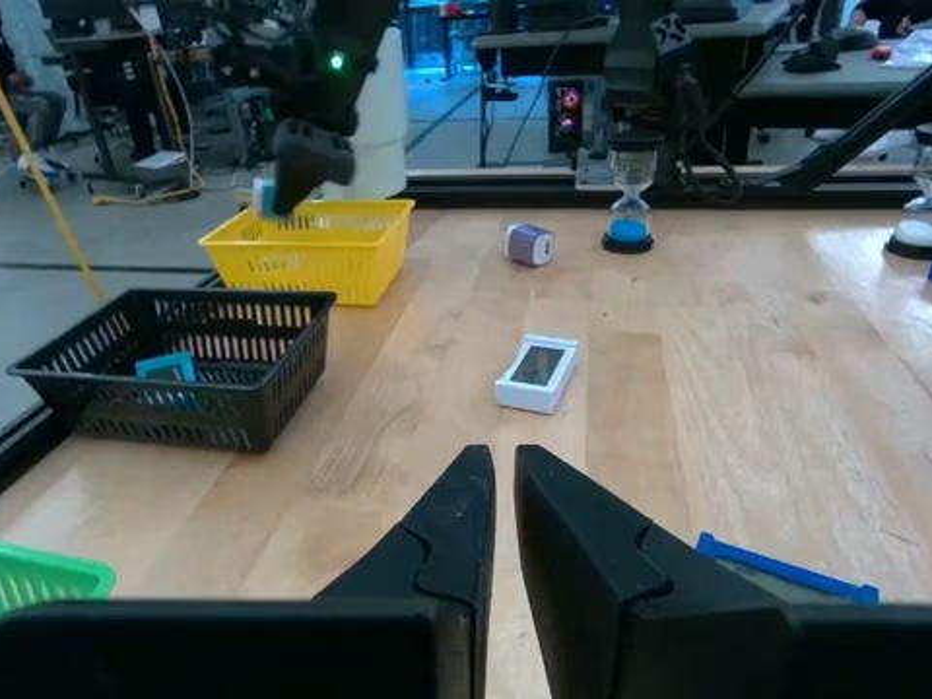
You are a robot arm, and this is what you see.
How far away from the viewer does the black basket sit? (Unit: cm) -> 41.3
What is the longest measurement of the black basket? (Unit: cm) -> 16.6
